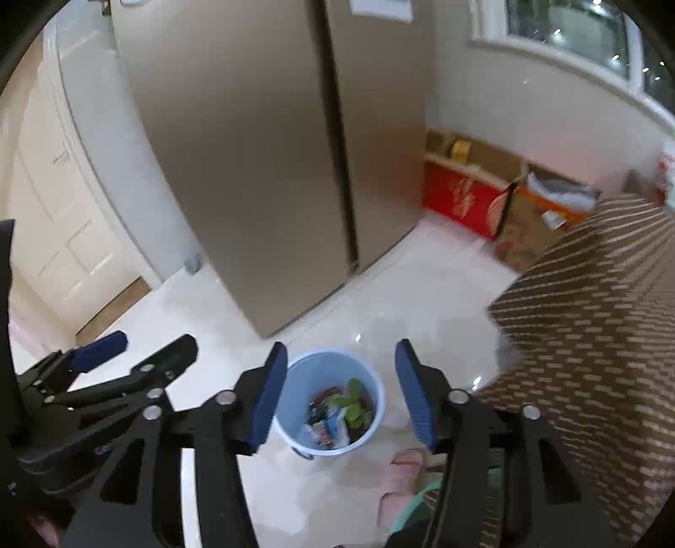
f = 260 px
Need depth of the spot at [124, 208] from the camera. The spot at [124, 208] sits about 34.3 inches away.
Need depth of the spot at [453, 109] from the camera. The spot at [453, 109] sits about 39.9 inches away.
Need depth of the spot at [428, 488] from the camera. The spot at [428, 488] sits about 16.9 inches away.
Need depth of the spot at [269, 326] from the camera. The spot at [269, 326] sits about 34.0 inches away.
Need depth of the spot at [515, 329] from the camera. The spot at [515, 329] sits about 11.0 inches away.
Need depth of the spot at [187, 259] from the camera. The spot at [187, 259] sits about 47.3 inches away.
